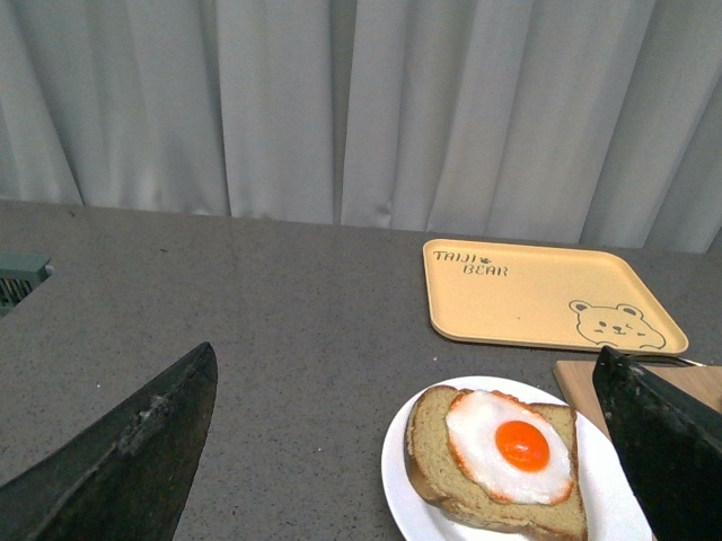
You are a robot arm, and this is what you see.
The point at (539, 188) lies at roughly 69.7 cm from the camera.
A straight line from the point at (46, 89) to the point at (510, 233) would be 74.9 cm long.
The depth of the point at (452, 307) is 57.5 cm.
